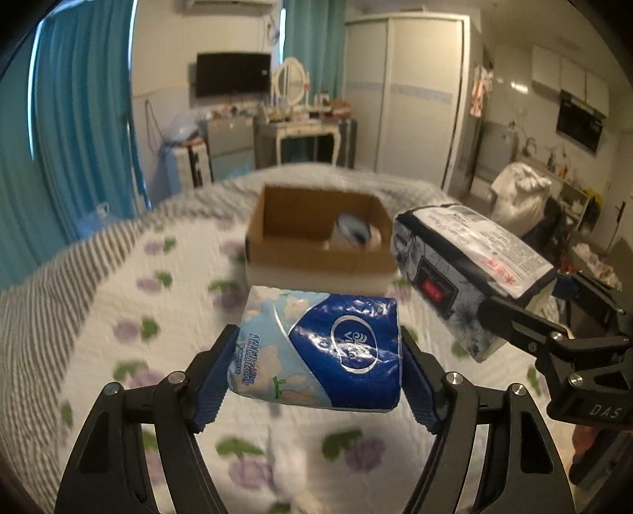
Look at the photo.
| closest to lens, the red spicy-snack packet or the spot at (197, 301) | Not visible |
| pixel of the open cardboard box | (317, 253) |
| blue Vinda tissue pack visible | Yes |
